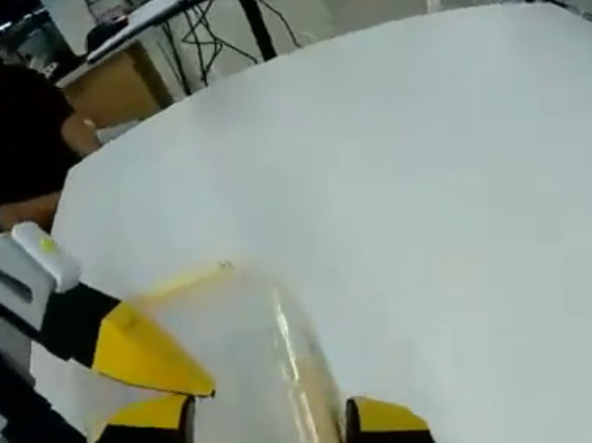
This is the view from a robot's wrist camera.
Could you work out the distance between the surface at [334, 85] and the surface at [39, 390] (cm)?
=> 47.4 cm
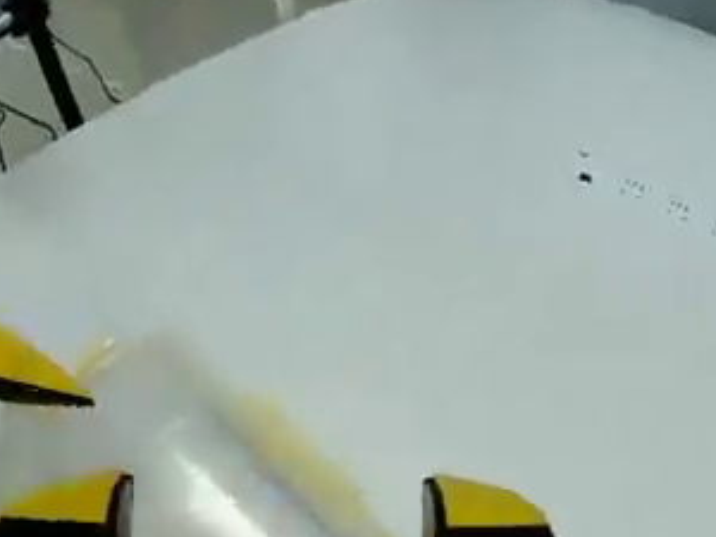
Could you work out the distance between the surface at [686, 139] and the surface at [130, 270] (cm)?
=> 49.8 cm
